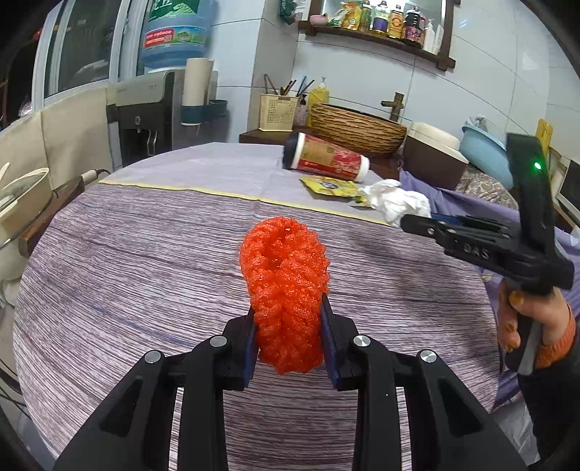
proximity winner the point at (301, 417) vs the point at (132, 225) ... point at (301, 417)
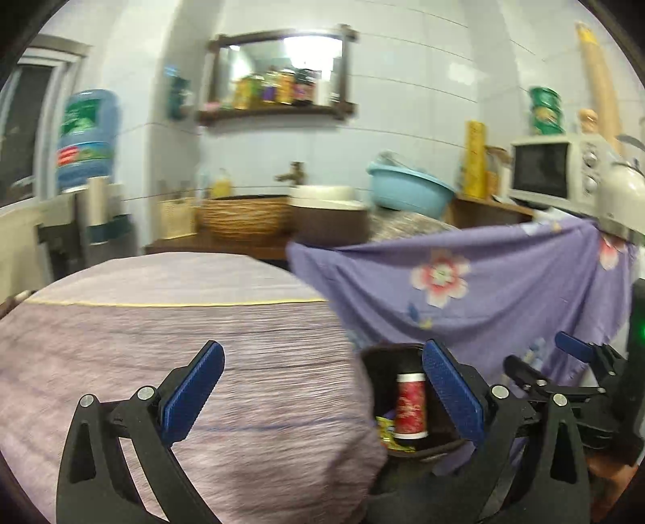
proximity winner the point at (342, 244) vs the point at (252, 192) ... point at (342, 244)
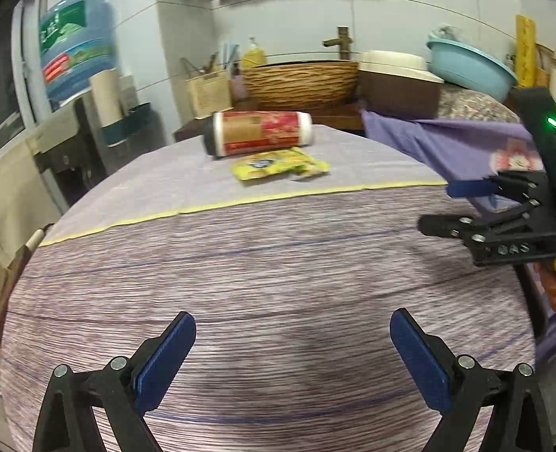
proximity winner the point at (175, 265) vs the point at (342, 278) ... point at (342, 278)
